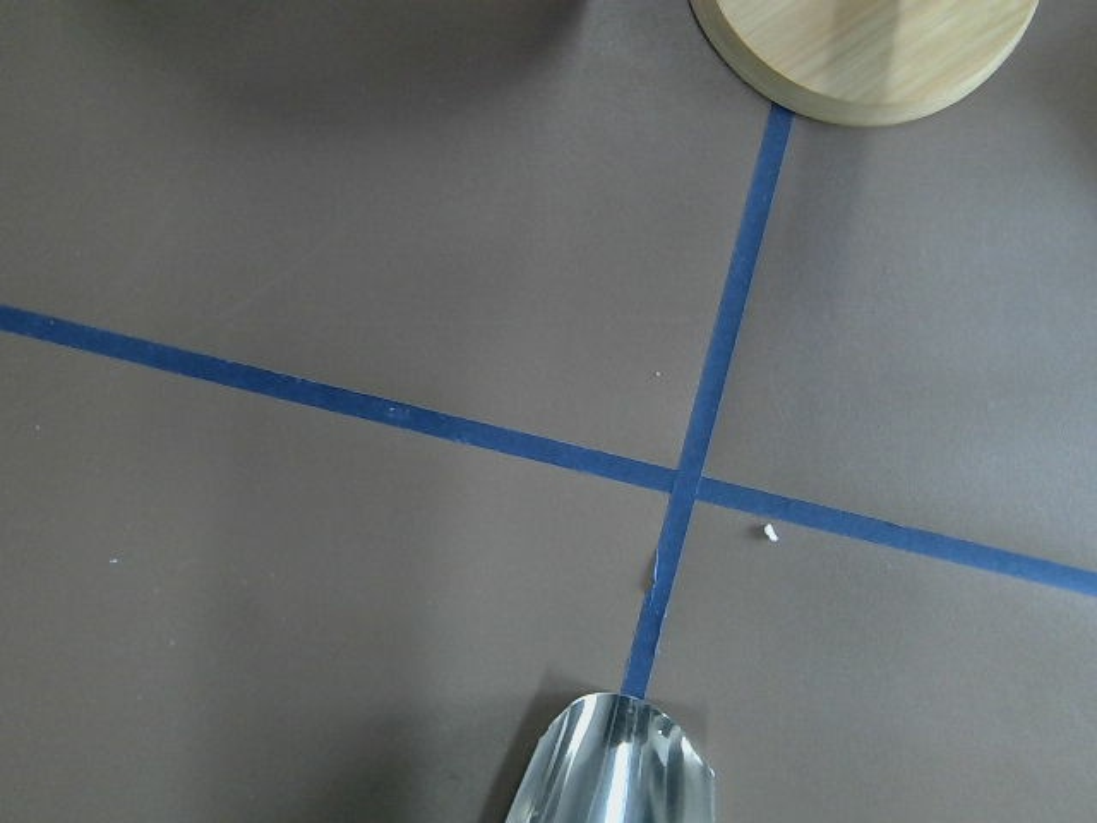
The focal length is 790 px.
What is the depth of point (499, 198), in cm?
31.7
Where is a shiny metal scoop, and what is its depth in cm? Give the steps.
Location: (614, 762)
Edge pixels: (532, 757), (700, 757)
Size in the image = 700 - 532 = 168 px
Real size ~ 6.8 cm
Depth = focal length * real size / size in the image = 790 * 6.8 / 168 = 32.0 cm
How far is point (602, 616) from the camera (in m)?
0.321
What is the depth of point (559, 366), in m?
0.319
